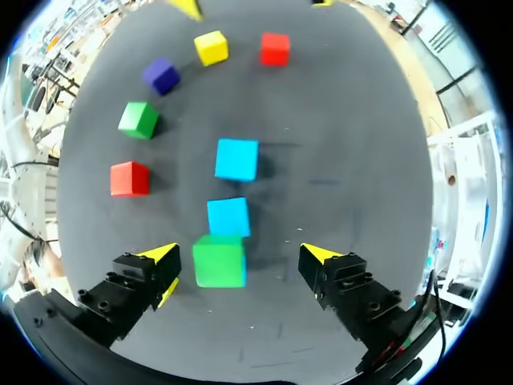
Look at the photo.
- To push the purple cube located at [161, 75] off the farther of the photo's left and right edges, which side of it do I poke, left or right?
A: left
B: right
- A
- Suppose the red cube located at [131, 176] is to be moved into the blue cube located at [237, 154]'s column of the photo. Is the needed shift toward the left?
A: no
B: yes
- A
